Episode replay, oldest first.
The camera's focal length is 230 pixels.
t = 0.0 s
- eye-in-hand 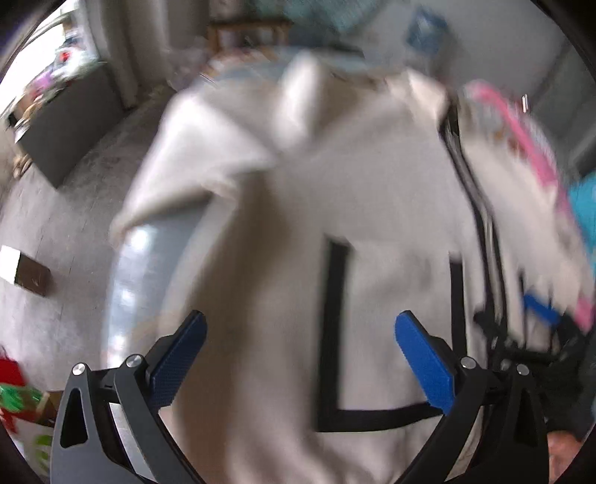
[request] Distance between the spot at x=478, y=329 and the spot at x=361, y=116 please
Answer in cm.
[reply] Straight line: 24.1 centimetres.
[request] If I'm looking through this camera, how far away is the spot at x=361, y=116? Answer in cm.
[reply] The depth is 21.7 centimetres.
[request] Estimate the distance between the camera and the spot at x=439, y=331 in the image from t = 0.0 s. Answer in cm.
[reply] Around 13.2 centimetres.
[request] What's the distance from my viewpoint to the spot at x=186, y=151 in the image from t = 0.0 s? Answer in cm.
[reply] Maybe 18.0 centimetres.
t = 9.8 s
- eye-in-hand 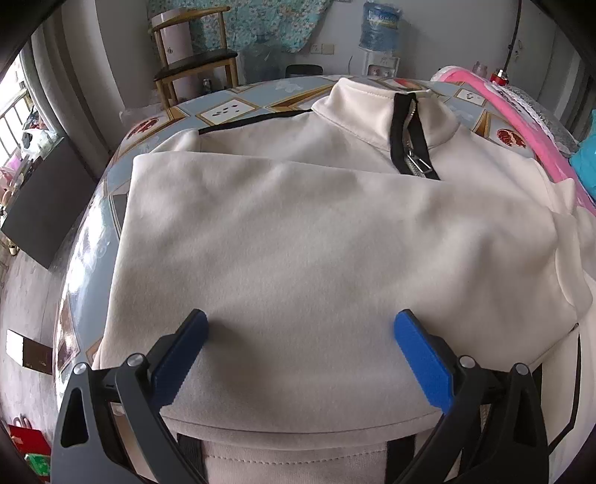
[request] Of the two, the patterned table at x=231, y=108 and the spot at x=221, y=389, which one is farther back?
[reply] That would be the patterned table at x=231, y=108.
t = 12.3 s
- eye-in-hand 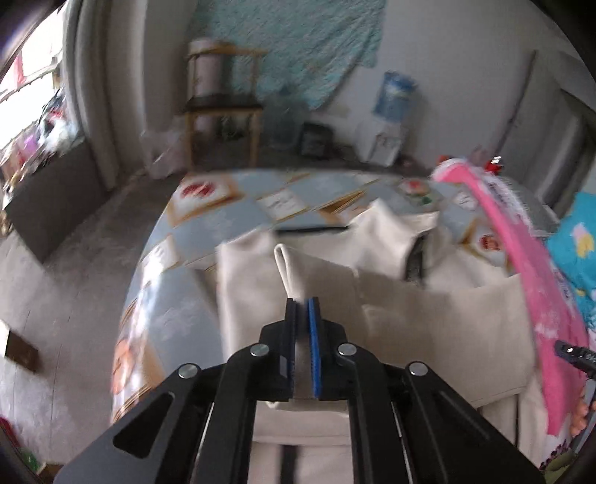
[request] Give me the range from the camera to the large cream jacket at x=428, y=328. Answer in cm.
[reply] Roughly 18.1 centimetres.
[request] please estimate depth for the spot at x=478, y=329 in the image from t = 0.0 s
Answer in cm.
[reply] The depth is 13.6 centimetres.
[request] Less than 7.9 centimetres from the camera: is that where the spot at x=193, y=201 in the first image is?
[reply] nope
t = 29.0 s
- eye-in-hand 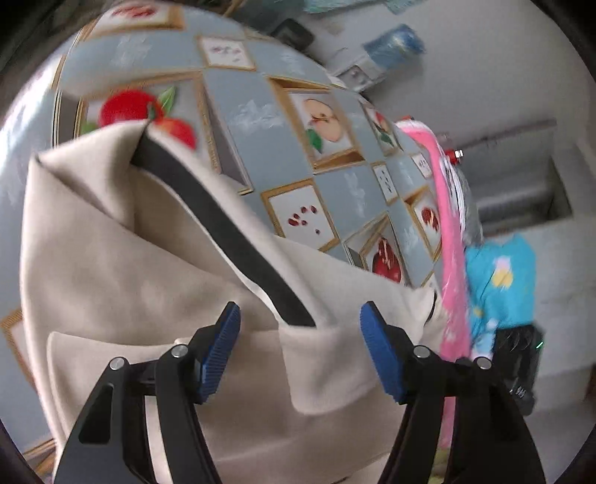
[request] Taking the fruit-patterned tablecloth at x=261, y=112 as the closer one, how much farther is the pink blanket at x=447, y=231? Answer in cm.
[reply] Close to 27.7 centimetres.
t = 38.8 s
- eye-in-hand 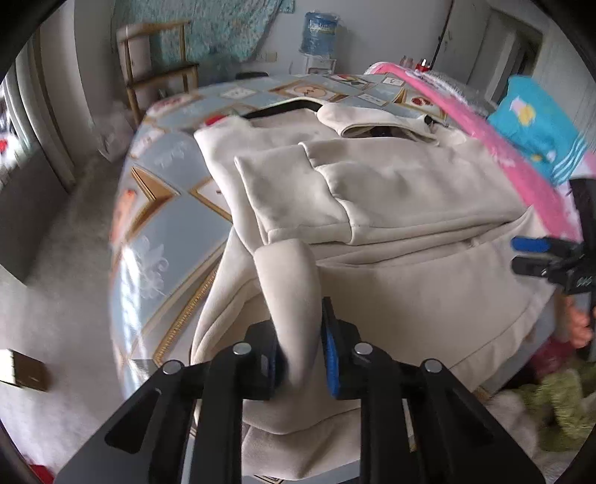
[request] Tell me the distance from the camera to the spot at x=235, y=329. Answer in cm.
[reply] Approximately 12.7 centimetres.
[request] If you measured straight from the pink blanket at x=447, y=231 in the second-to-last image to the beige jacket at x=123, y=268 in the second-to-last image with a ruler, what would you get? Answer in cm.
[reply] They're about 58.5 centimetres apart.
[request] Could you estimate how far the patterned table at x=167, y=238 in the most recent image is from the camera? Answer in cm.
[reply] The depth is 17.0 centimetres.
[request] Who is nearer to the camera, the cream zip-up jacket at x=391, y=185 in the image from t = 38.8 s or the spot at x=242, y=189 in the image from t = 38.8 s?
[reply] Going with the spot at x=242, y=189 in the image from t = 38.8 s.
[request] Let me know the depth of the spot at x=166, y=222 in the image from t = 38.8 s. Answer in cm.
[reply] That's 17.8 centimetres.
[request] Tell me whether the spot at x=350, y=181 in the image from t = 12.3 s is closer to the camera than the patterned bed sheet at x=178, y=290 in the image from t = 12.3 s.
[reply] nope
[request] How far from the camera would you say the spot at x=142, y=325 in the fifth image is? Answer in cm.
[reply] I'd say 13.2 centimetres.
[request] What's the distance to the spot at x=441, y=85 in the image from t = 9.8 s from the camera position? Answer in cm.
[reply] Roughly 33.8 centimetres.
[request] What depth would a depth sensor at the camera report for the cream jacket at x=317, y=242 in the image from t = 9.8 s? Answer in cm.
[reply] 12.3 centimetres.
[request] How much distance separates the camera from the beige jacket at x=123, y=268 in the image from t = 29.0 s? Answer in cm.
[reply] Approximately 8.3 centimetres.
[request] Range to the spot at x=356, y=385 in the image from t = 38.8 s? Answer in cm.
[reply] Somewhere near 6.5 centimetres.
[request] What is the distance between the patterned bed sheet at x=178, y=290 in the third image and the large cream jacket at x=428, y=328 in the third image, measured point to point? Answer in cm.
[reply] ~26.6 centimetres
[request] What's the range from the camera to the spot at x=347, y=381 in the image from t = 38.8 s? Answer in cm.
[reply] Somewhere near 6.6 centimetres.
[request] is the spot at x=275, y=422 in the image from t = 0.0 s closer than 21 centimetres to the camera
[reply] yep
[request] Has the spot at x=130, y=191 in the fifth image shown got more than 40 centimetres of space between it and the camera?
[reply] nope
